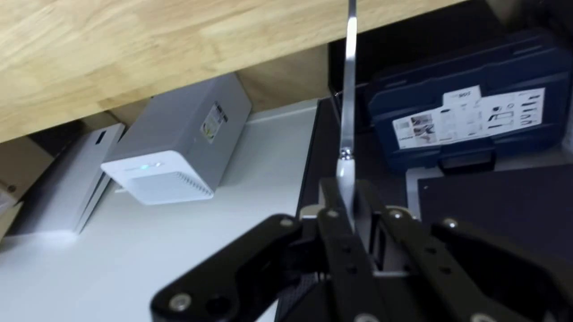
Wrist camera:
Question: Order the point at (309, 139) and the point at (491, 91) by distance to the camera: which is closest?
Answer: point at (491, 91)

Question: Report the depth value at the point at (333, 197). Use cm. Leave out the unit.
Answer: 14.5

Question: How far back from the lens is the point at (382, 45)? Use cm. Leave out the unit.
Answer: 82.4

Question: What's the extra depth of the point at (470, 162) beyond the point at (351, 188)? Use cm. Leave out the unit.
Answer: 66.4

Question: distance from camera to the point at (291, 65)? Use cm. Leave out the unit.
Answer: 127.0

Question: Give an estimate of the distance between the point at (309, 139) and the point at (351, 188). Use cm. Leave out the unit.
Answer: 104.1

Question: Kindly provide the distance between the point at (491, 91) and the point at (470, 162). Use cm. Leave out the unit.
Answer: 22.0

